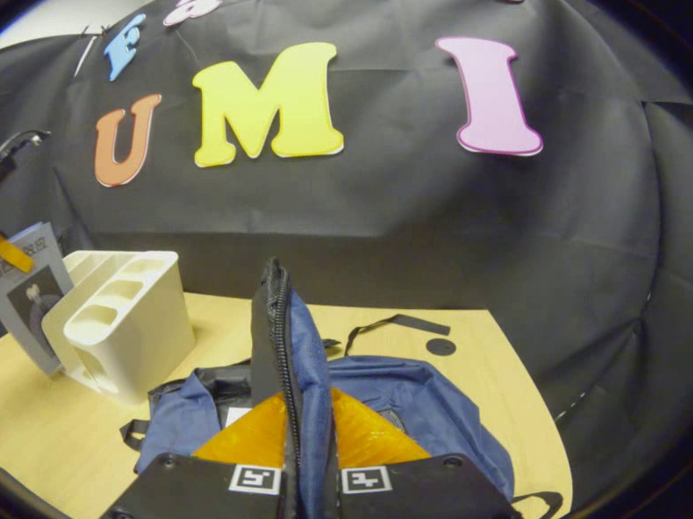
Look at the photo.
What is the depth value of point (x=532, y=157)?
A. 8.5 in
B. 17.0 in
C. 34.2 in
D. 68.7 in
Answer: B. 17.0 in
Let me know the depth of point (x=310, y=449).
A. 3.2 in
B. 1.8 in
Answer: A. 3.2 in
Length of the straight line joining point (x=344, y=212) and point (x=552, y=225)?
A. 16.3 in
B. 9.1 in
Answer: A. 16.3 in
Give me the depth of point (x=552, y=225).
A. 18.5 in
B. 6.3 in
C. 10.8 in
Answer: A. 18.5 in
